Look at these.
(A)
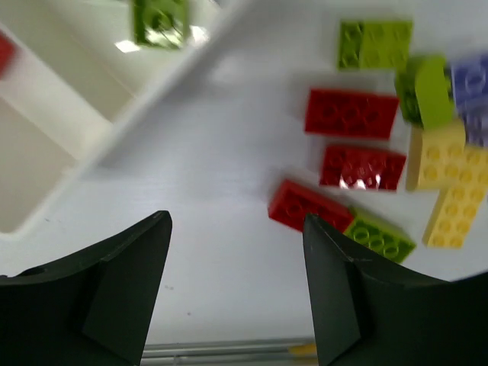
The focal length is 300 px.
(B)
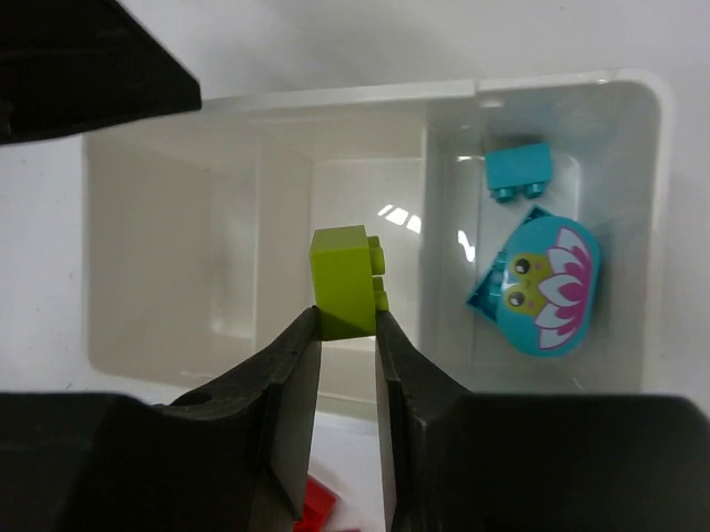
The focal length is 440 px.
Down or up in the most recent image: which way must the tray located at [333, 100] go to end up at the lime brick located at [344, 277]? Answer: down
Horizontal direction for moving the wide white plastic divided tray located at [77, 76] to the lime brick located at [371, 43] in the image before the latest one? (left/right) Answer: right
